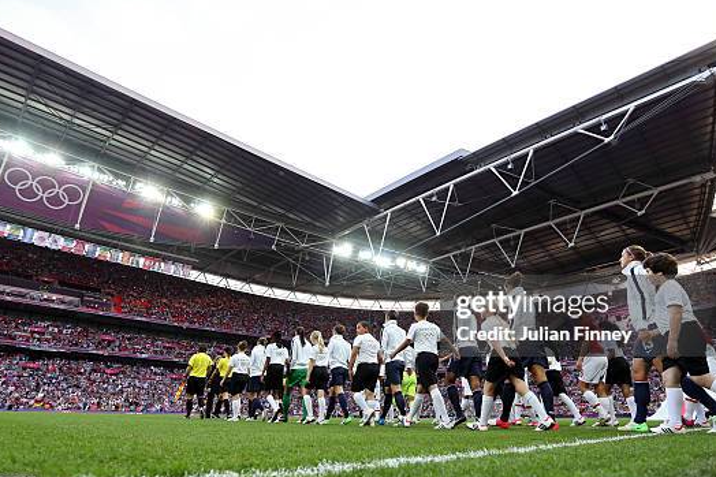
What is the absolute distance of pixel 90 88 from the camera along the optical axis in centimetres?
1505

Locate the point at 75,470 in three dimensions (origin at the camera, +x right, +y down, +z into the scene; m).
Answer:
(-1.31, 1.07, 2.24)

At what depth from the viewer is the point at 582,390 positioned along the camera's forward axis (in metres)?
8.37

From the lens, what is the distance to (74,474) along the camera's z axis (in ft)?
6.96

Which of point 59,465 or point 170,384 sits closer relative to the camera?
point 59,465

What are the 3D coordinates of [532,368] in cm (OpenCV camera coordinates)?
(241, 179, 653)

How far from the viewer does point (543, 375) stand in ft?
21.1

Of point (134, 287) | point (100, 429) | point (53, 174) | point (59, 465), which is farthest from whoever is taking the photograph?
point (134, 287)

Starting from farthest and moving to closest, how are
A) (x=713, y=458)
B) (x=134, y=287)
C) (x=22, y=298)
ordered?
1. (x=134, y=287)
2. (x=22, y=298)
3. (x=713, y=458)

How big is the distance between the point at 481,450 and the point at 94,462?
2.59 meters

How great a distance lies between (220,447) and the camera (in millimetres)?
3579

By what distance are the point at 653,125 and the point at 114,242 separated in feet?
88.9

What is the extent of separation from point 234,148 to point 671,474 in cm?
1687

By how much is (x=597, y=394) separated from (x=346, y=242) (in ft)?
52.9

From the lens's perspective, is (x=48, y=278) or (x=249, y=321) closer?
(x=48, y=278)

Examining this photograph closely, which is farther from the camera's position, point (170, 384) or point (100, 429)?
point (170, 384)

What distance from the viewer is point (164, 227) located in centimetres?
2015

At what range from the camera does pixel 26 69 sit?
14.6m

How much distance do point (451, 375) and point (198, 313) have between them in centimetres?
2663

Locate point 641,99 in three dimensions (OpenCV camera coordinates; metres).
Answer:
(8.15, -4.01, 13.27)

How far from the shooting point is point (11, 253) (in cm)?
2654

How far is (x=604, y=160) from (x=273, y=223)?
45.5ft

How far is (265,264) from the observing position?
108ft
